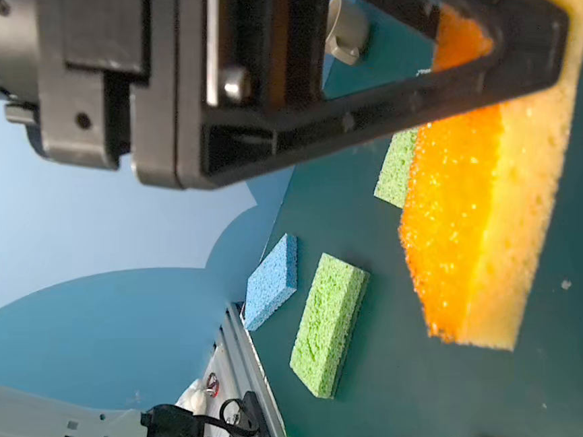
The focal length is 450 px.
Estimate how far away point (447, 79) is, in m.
0.099
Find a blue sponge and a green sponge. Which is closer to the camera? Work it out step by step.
Blue sponge: at (273, 281), depth ≈ 58.3 cm
Green sponge: at (336, 292), depth ≈ 42.9 cm
Depths: 42.9 < 58.3
Closer to the camera: green sponge
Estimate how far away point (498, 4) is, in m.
0.094
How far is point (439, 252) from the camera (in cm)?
12.8
